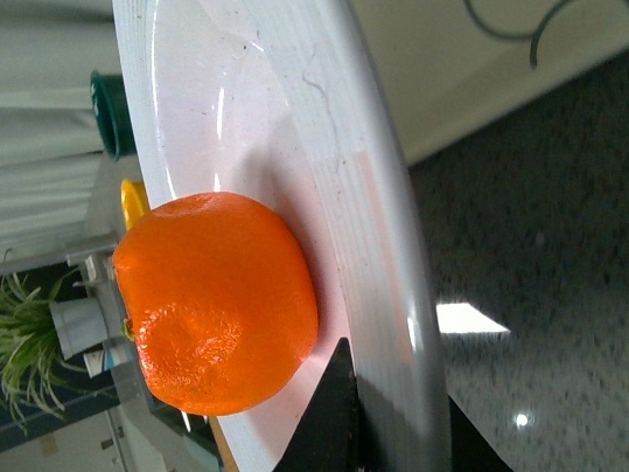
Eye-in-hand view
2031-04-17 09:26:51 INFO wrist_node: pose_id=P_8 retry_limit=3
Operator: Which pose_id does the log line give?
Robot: P_8
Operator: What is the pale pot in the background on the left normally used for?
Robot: It is normally used to hold a growing plant and its soil.
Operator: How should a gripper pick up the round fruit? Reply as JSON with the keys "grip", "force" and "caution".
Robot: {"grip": "close around opposite sides of the fruit", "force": "gentle but firm", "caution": "avoid squashing it or knocking the dish it sits in"}
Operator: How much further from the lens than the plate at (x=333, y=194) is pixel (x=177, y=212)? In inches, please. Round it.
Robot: Around 3 inches deeper.
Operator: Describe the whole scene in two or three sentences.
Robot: A bright orange citrus fruit sits in a white dish, above a dark speckled surface that catches some bright reflections. Dark pointed gripper fingers show at the bottom edge. The background is tilted, with a leafy potted plant, a green container, something yellow and pale hanging fabric.
